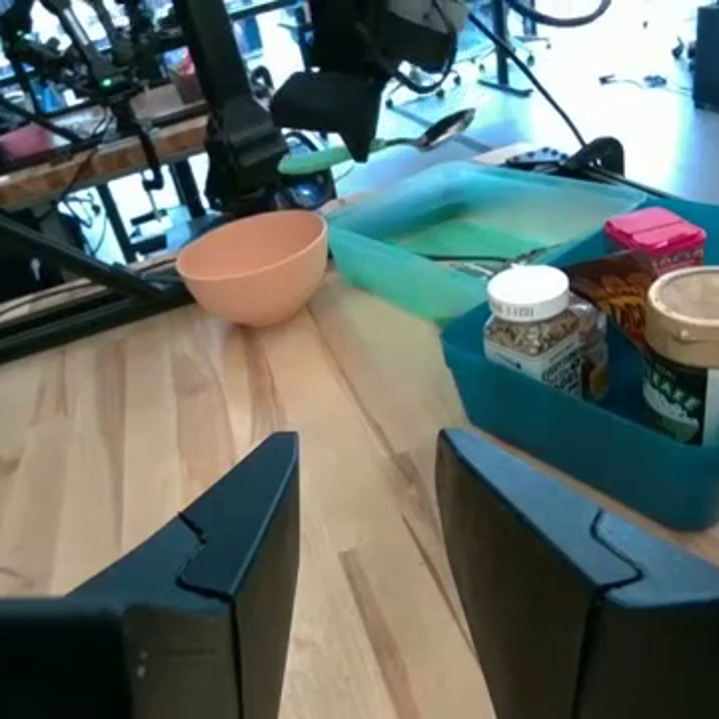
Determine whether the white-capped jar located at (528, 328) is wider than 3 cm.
Yes.
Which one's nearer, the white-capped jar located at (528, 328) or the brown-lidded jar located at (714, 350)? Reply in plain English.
The brown-lidded jar is closer.
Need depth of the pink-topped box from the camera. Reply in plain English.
Somewhere near 43.2 cm.
